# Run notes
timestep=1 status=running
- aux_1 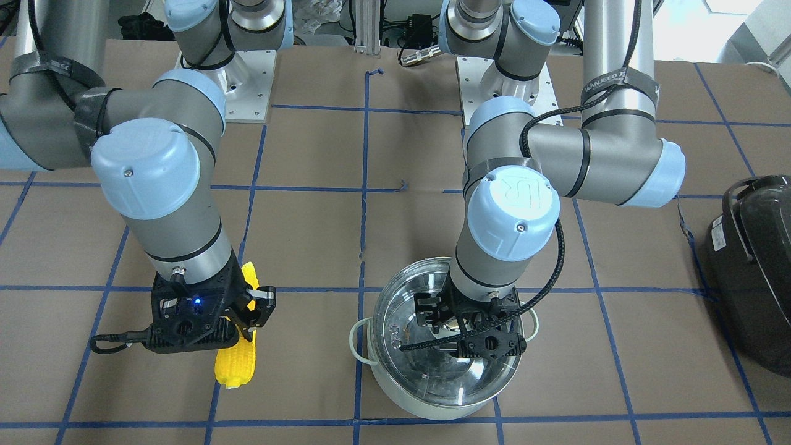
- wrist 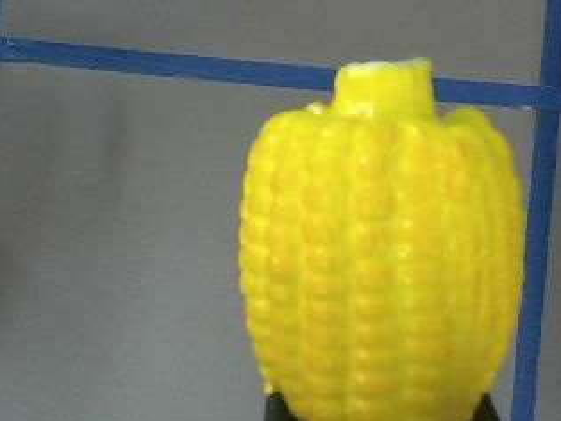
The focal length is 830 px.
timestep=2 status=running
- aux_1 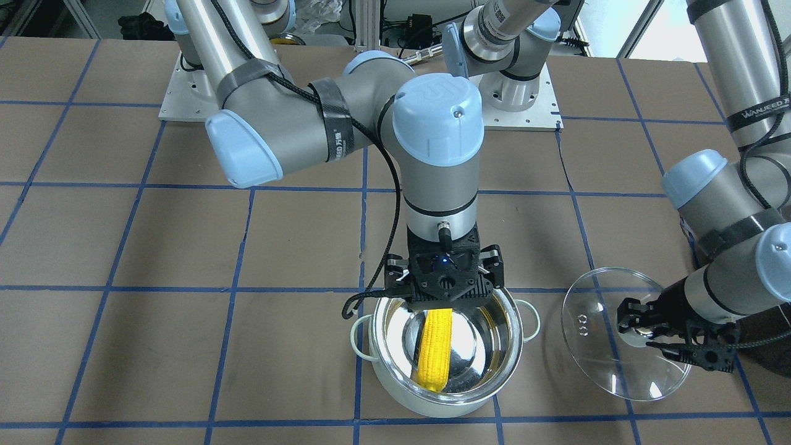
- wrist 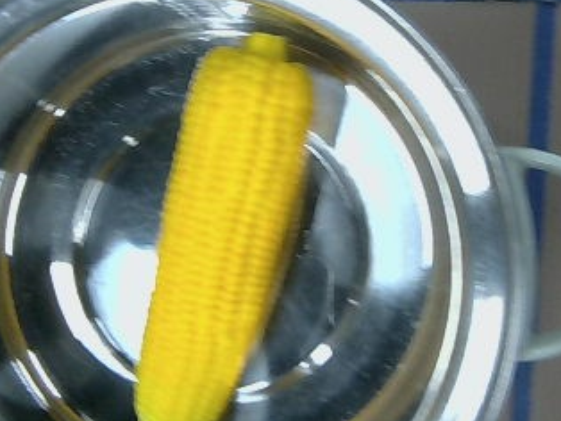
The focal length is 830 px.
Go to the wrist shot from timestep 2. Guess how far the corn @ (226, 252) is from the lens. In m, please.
0.311
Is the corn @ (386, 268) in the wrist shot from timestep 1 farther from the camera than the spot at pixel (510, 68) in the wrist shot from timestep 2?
nope
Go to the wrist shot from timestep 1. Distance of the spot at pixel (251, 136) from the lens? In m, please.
0.349
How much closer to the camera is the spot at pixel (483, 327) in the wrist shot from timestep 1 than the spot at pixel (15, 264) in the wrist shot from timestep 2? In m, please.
0.220
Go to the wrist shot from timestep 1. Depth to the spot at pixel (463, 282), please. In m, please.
0.129
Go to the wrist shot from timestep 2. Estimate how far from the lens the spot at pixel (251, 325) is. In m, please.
0.323
